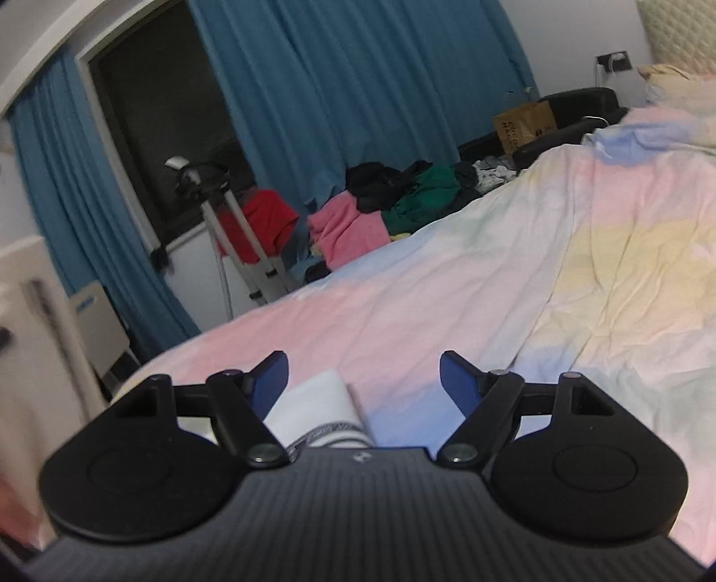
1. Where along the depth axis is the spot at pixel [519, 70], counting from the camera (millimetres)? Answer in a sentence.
From the viewpoint of this photo, the spot at pixel [519, 70] is 1355 mm away.
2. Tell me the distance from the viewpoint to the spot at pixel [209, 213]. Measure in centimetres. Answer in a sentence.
From the viewpoint of this photo, the spot at pixel [209, 213] is 115 cm away.
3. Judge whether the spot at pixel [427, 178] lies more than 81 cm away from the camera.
Yes
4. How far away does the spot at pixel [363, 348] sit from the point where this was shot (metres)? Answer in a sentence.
In camera coordinates, the spot at pixel [363, 348] has a depth of 0.41 m.
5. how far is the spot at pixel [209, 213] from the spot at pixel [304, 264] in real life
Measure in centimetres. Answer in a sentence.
The 3D distance between the spot at pixel [304, 264] and the spot at pixel [209, 213] comes to 50 cm.
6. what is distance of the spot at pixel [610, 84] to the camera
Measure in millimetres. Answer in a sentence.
The z-distance from the camera to the spot at pixel [610, 84] is 967 mm.
